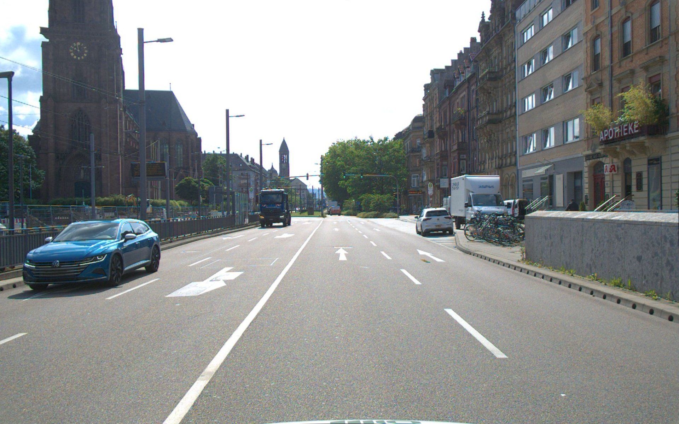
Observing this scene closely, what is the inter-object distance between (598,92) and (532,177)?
12892 mm

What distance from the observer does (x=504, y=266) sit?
16.2m

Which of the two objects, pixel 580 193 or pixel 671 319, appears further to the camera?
pixel 580 193

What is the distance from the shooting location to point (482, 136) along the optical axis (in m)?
60.1

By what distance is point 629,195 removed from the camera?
104 feet

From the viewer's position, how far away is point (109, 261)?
43.5 feet

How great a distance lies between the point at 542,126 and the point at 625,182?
1341cm

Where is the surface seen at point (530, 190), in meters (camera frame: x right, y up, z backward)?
(15.47, 1.41, -47.72)

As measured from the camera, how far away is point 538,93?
151 ft

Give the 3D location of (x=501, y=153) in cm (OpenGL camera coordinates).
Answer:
(1517, 511, -5546)

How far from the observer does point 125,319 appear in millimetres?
8766

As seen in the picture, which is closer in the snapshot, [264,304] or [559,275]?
[264,304]

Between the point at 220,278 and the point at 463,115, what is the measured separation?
59793mm

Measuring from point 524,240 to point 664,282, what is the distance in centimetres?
680

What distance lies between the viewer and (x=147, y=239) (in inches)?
579

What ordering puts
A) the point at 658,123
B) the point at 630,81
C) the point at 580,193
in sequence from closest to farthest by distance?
the point at 658,123
the point at 630,81
the point at 580,193

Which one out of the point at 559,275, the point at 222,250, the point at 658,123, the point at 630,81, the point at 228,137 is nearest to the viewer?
the point at 559,275

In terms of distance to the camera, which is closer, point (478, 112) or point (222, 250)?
point (222, 250)

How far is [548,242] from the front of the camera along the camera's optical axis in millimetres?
14490

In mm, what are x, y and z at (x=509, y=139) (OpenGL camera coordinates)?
(15079, 6028, -52423)

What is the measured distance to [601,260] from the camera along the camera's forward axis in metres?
11.7

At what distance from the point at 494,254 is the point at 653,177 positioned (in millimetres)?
15513

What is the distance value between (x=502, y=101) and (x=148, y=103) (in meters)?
38.7
